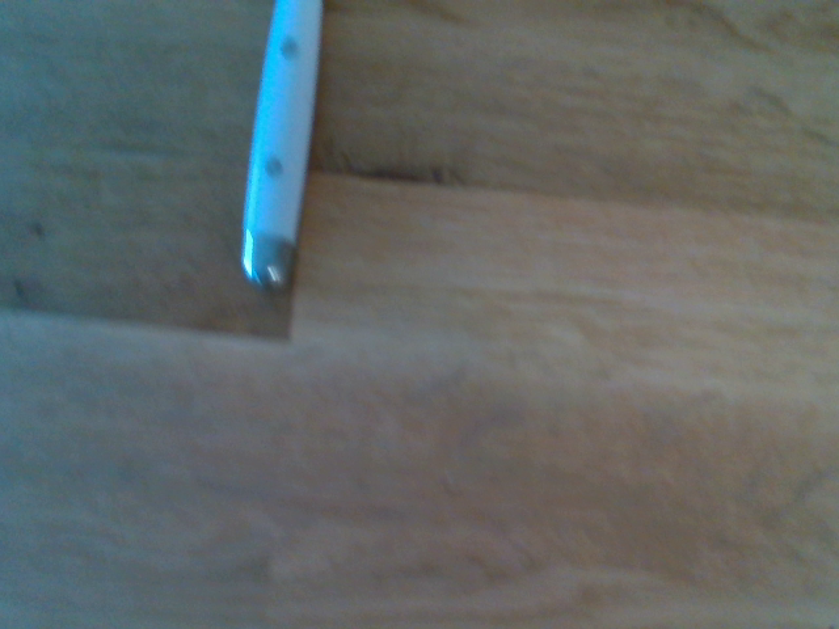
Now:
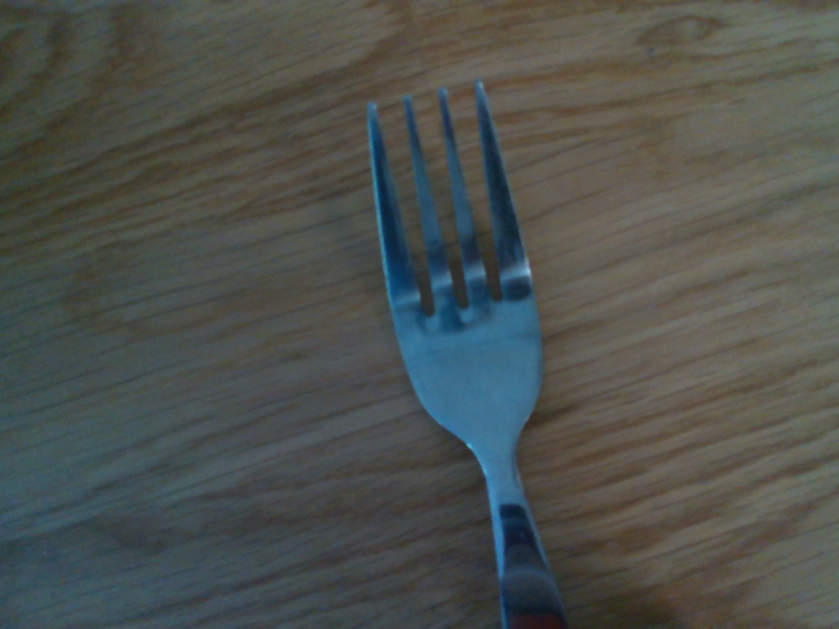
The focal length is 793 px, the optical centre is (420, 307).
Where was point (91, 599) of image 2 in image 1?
out of view
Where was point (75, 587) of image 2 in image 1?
out of view
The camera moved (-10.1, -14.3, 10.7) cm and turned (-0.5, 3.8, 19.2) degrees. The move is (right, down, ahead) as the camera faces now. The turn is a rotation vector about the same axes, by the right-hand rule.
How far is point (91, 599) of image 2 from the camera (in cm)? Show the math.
In image 1: out of view, so can't triangulate
Depth: about 16.7 cm
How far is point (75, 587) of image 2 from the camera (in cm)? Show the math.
In image 1: out of view, so can't triangulate
Depth: about 16.7 cm
